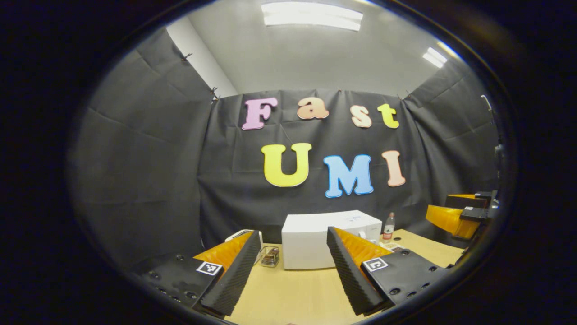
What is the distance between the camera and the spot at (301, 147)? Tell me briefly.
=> Maybe 40.1 inches.
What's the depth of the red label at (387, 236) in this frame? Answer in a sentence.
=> It's roughly 24.5 inches from the lens.
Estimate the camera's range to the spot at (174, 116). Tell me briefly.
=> 28.2 inches from the camera.
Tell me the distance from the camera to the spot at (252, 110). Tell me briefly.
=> About 45.6 inches from the camera.
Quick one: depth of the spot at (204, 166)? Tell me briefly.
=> Somewhere near 38.0 inches.
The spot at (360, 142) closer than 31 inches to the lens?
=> nope
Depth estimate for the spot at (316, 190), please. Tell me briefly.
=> Around 37.4 inches.
